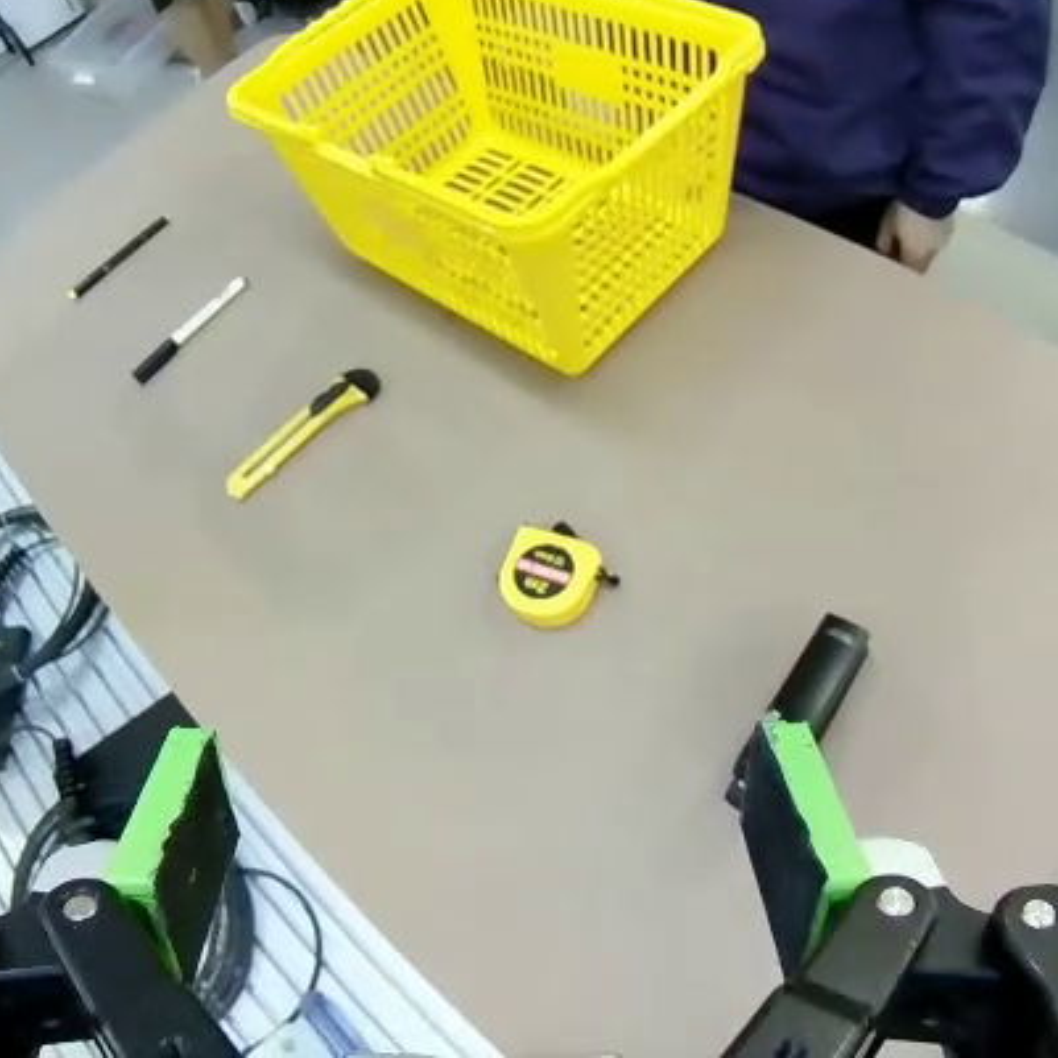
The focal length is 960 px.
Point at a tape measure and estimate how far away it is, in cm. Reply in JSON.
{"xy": [555, 571], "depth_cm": 59.2}
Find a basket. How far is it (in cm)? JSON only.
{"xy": [513, 133], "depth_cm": 86.8}
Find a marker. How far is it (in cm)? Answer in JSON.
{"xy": [178, 339], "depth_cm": 83.9}
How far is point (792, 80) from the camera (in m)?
0.811
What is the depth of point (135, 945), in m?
0.084
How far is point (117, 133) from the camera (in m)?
2.891
